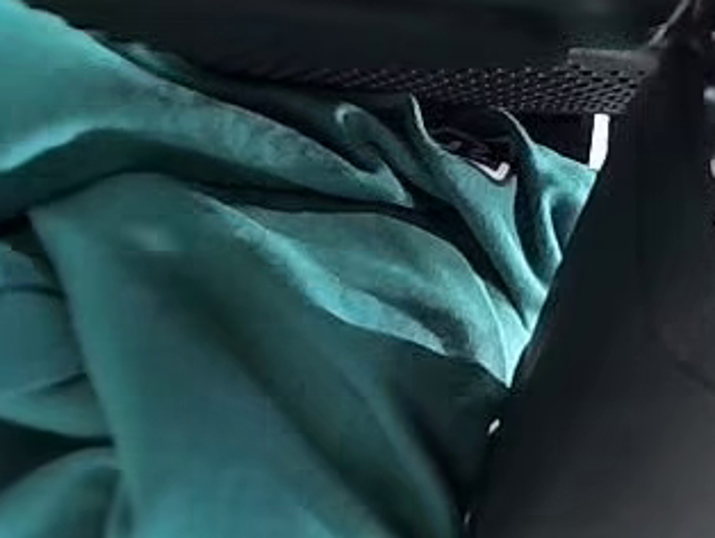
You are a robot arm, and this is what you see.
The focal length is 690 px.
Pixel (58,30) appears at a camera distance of 10 cm.
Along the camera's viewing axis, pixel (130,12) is 7 cm out.
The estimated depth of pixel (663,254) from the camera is 6 cm.
